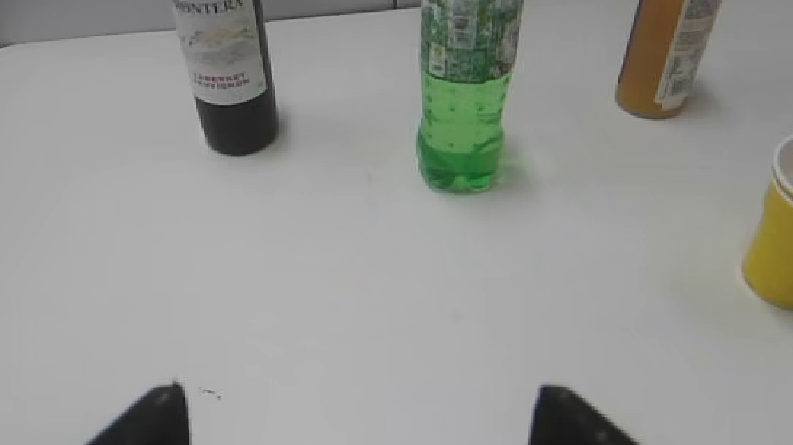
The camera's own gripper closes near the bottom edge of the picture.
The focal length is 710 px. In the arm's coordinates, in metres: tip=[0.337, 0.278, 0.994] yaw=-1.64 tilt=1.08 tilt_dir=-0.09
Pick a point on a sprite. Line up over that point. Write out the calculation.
Sprite: pixel (469, 45)
Where the gripper would land: below the picture
Error right in the picture ~ 0.069 m
Error up in the picture ~ 0.292 m
Picture right, in the arm's axes = (cos(yaw), sin(yaw)) = (cos(-1.64), sin(-1.64)) = (-0.069, -0.998)
Picture up, in the arm's axes = (-sin(yaw), cos(yaw)) = (0.998, -0.069)
Move = error right * picture right + error up * picture up = 0.069 * (-0.069, -0.998) + 0.292 * (0.998, -0.069) = (0.287, -0.089) m
Goal = tip + move = (0.337, 0.278) + (0.287, -0.089) = (0.624, 0.189) m
Length of the move = sqrt(0.287**2 + (-0.089)**2) = 0.300 m
Lined up already (within 0.02 m)? 0.300 >= 0.02, so no
